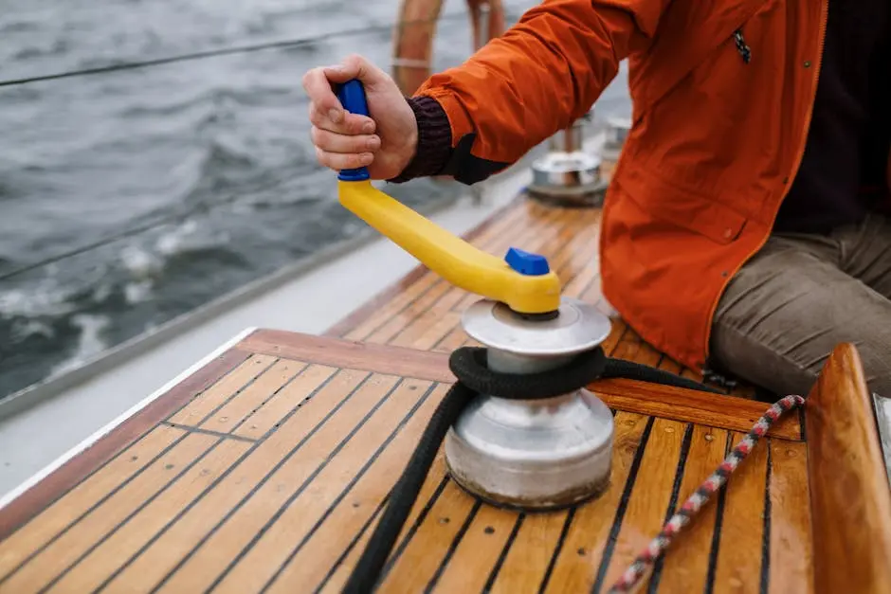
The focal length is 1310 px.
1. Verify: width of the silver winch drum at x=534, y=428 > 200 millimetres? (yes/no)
No
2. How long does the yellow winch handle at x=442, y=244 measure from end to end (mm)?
262 millimetres
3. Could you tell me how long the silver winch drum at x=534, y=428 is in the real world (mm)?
182 millimetres
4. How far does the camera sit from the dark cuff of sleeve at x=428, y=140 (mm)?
1322 millimetres
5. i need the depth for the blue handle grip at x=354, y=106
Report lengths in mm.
1213 millimetres
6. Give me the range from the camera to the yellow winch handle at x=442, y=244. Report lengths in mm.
1154 millimetres
